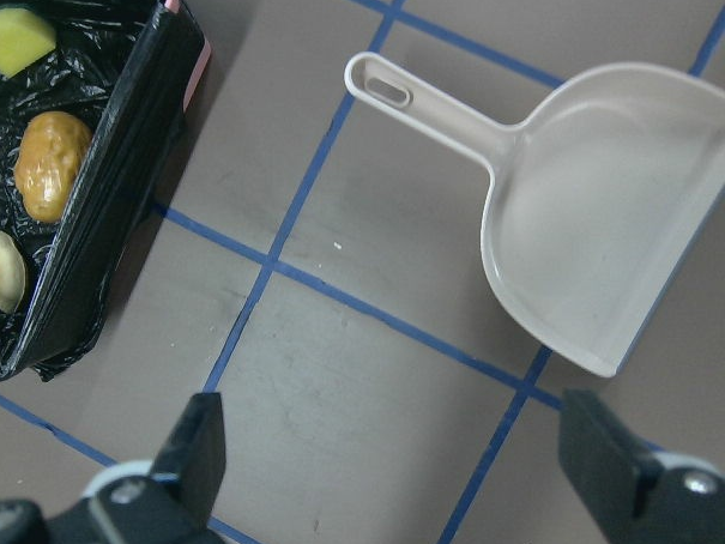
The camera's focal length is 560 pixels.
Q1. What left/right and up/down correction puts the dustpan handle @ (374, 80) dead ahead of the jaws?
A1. left 0.0 cm; up 11.8 cm

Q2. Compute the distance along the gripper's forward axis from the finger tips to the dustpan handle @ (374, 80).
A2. 30.9 cm

